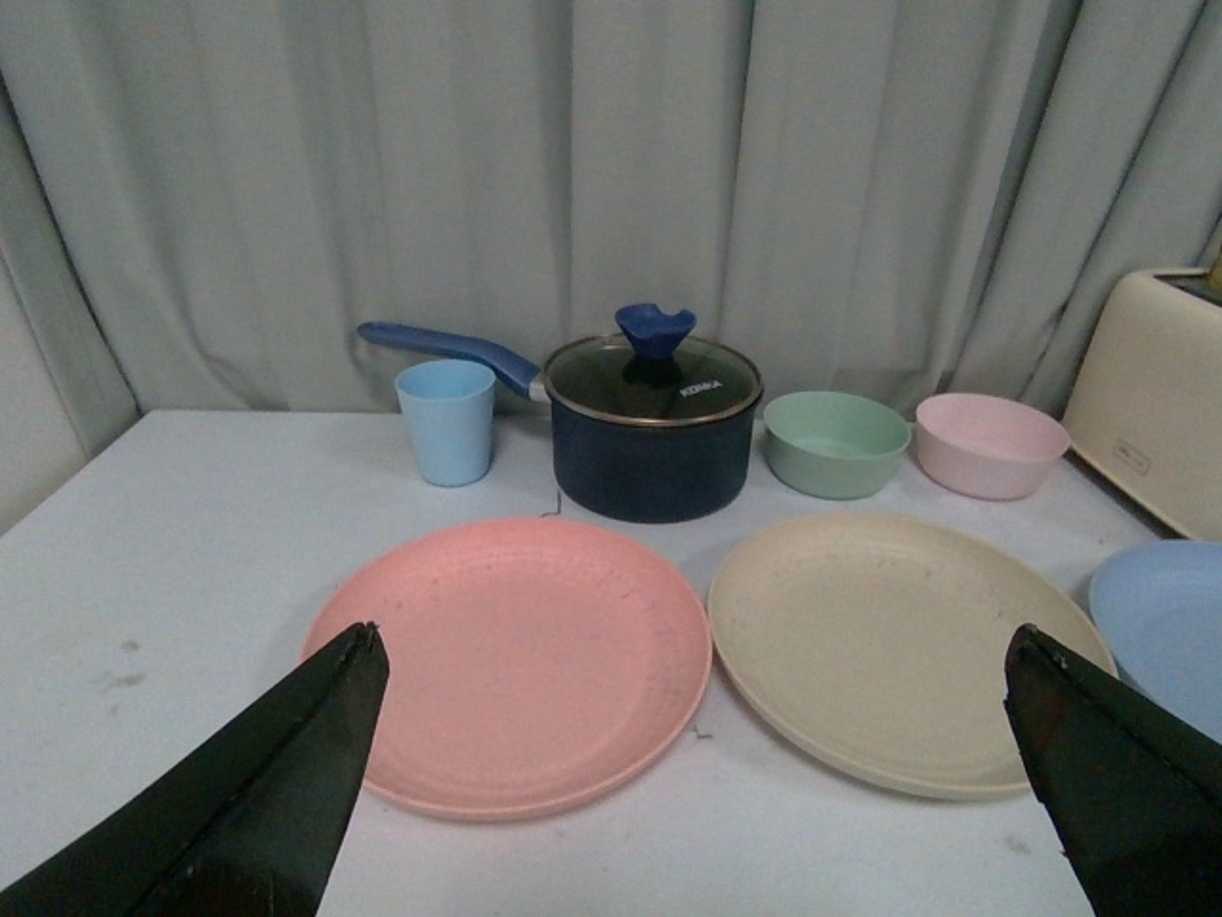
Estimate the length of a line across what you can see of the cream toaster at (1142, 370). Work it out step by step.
Physical size ≈ 18.8 cm
Opposite edges: (1142, 272), (1142, 505)
Apparent size = 505 - 272 = 233 px
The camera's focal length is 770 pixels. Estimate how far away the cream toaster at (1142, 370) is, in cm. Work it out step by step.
Distance from the camera = focal length · physical size / apparent size = 770 · 18.8 / 233 = 62.1 cm
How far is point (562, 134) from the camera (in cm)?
56.2
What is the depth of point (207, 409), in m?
0.708
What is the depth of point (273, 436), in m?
0.675
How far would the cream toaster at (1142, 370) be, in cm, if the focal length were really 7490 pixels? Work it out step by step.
Distance from the camera = focal length · physical size / apparent size = 7490 · 18.8 / 233 = 604.3 cm
